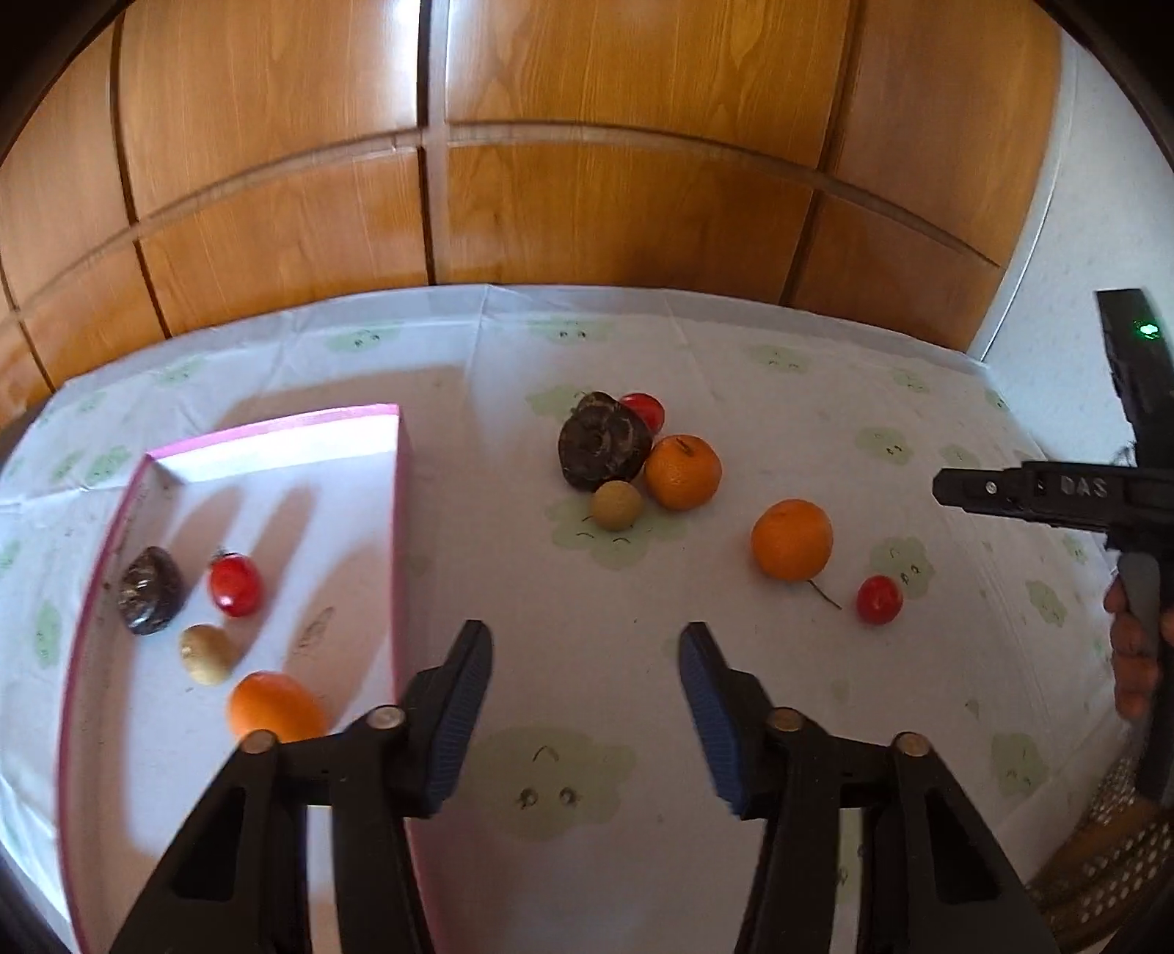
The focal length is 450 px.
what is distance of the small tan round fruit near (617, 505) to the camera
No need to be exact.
Estimated at 22 centimetres.
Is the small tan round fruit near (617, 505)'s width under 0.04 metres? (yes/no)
yes
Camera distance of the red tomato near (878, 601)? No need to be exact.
19 centimetres from the camera.
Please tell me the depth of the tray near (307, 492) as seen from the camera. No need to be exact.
Depth: 21 centimetres.
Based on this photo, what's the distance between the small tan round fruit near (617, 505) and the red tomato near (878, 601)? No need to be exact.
Straight line: 14 centimetres.
